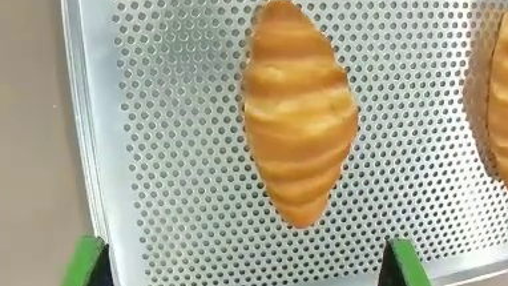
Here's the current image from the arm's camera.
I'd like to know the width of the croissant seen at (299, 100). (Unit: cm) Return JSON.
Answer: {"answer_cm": 6.6}
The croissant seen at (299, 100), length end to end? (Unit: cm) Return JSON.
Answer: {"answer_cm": 12.3}
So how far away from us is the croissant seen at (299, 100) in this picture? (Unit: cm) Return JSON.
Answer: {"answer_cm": 26.7}
